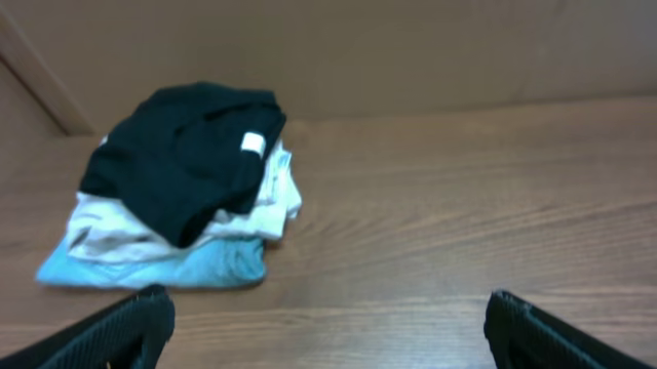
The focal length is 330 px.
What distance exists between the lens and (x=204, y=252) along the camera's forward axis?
1.252ft

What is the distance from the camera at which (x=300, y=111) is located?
24.43 inches

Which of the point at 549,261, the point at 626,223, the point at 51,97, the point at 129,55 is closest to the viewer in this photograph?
the point at 549,261

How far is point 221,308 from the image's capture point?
37.6cm

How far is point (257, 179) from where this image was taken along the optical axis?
0.411 metres

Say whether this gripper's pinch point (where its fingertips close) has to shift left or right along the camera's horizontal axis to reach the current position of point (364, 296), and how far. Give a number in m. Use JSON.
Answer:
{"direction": "right", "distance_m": 0.041}

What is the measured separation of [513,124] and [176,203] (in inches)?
22.06

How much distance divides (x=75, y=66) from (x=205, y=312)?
1.516ft

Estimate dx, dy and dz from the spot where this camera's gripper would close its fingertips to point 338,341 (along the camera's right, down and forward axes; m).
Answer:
(0.010, 0.127, 0.246)

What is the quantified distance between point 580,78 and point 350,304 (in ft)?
1.943

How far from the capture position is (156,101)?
467 millimetres

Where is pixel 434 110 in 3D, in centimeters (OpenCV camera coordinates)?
(20.0, -14.3, 63.4)

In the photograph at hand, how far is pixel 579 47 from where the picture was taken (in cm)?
55.5

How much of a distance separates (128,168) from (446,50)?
1.629 feet

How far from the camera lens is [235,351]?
34.1 centimetres

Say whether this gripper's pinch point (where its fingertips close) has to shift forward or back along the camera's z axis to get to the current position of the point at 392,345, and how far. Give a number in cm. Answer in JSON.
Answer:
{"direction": "forward", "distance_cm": 24.1}

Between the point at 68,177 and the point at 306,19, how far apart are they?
475mm

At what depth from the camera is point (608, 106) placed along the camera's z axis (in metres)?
0.614

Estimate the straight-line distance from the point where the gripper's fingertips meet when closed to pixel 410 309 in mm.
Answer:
299

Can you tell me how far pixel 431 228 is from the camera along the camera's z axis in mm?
438

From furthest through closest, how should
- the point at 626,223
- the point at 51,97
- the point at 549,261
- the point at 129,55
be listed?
the point at 51,97, the point at 129,55, the point at 626,223, the point at 549,261

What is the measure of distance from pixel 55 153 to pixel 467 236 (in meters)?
0.722

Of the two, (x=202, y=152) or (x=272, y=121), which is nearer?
(x=202, y=152)

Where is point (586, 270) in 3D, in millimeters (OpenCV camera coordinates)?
(297, 98, 381)

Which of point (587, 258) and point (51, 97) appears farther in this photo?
point (51, 97)

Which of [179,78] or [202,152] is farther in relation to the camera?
[179,78]

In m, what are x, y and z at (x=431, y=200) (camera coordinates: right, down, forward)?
(0.145, 0.021, 0.474)
